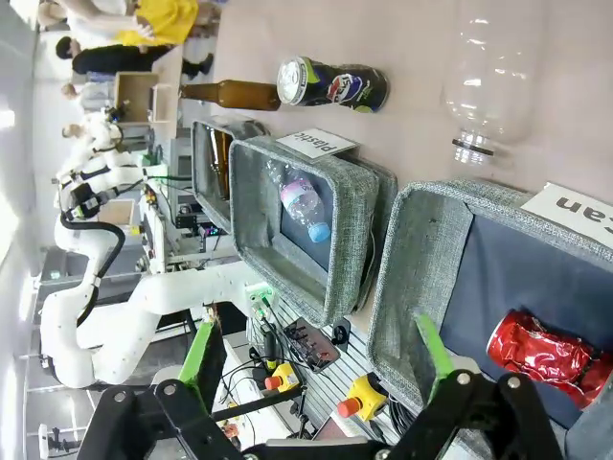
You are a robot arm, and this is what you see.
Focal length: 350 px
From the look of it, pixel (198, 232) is 253 cm from the camera.
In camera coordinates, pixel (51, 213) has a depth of 371 cm.
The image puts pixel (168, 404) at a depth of 9 cm.
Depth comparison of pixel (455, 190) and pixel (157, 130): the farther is pixel (157, 130).
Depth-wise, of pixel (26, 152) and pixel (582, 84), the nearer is pixel (582, 84).
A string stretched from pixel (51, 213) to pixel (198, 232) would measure 283 cm.
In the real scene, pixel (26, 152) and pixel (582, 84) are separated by 475 cm, point to point.
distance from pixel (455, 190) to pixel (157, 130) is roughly 215 cm
